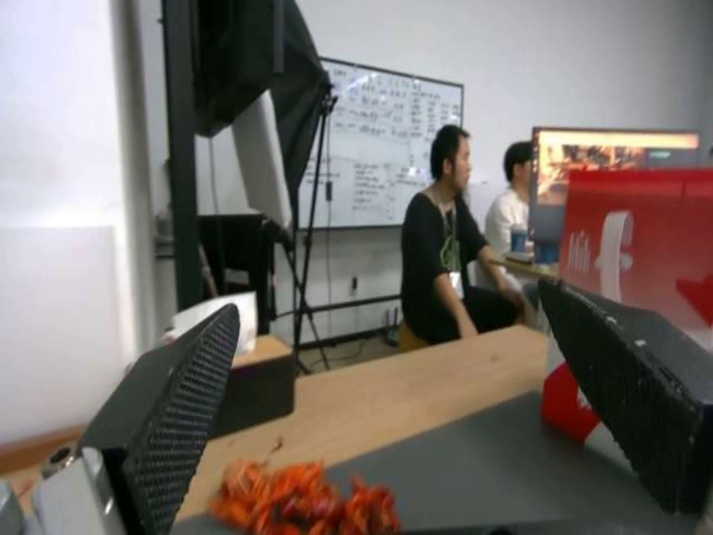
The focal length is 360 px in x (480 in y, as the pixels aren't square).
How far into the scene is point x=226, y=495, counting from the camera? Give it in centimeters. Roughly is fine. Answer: Roughly 40 centimetres
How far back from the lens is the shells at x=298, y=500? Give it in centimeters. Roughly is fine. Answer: Roughly 38 centimetres
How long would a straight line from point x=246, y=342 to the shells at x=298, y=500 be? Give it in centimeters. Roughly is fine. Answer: Roughly 24 centimetres
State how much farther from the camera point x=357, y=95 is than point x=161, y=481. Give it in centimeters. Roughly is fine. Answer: Roughly 247 centimetres
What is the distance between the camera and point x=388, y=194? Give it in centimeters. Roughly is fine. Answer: Roughly 275 centimetres
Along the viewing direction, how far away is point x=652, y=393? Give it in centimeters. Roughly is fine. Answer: Roughly 7 centimetres
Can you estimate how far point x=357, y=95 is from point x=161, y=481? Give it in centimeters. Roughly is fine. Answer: Roughly 265 centimetres
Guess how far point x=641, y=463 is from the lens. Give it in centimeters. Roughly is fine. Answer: Roughly 8 centimetres
